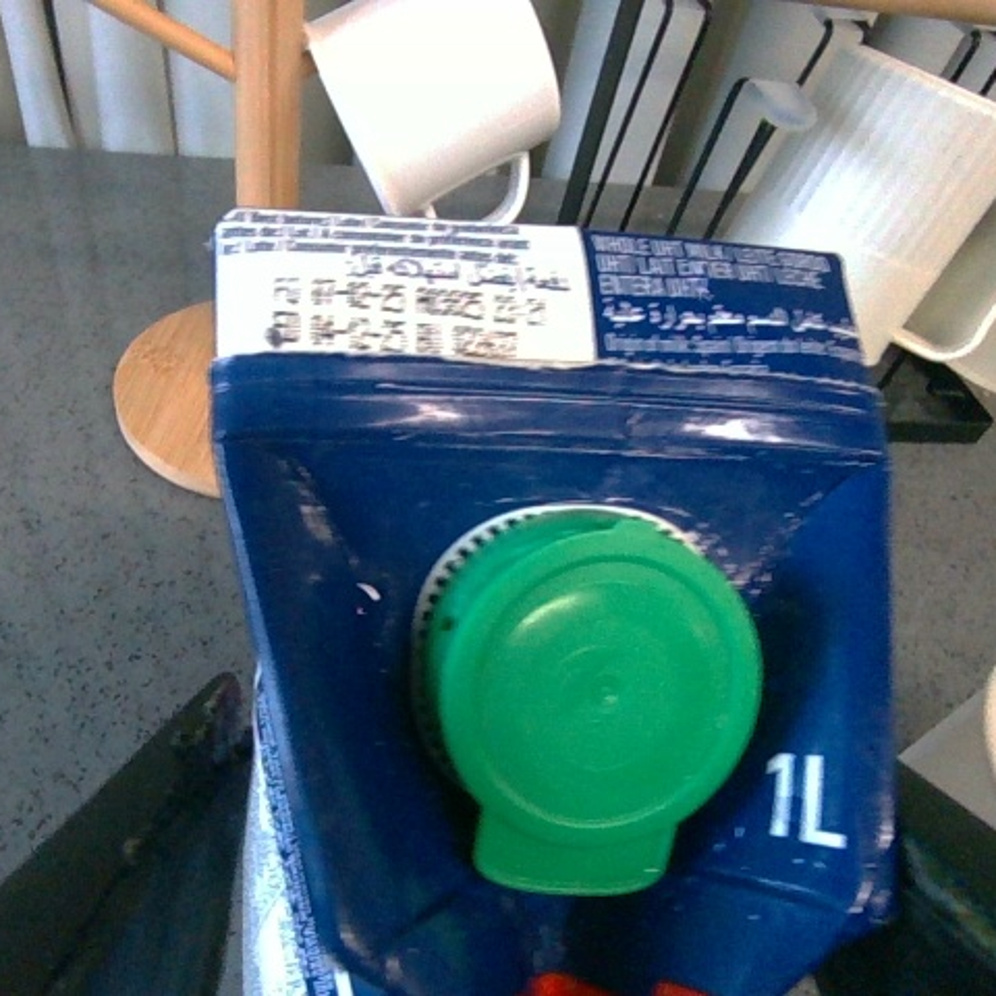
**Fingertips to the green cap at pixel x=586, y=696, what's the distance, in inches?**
1.5 in away.

